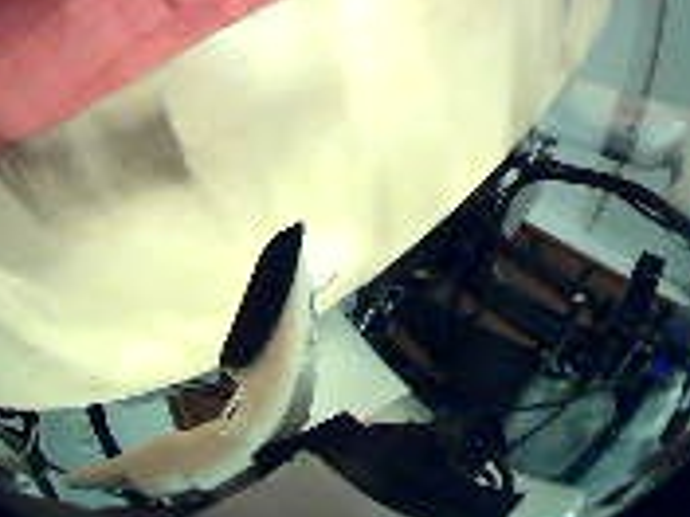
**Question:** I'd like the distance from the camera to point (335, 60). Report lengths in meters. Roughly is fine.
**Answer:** 0.09

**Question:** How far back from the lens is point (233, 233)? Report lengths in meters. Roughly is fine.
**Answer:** 0.13

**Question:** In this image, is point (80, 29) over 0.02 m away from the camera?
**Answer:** Yes

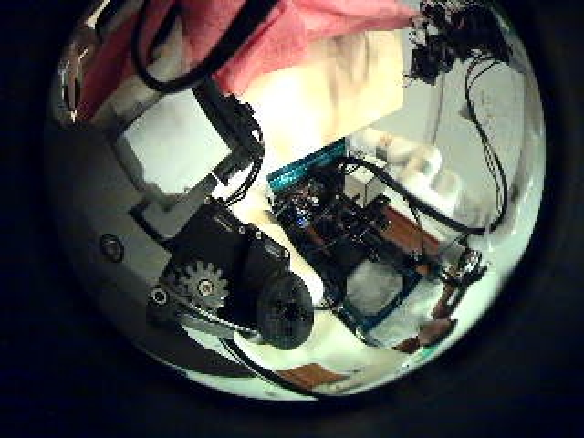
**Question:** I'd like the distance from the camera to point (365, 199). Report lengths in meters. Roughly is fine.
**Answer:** 1.21

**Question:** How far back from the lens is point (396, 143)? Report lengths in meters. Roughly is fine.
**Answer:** 0.36

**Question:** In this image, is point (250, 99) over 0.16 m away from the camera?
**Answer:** Yes

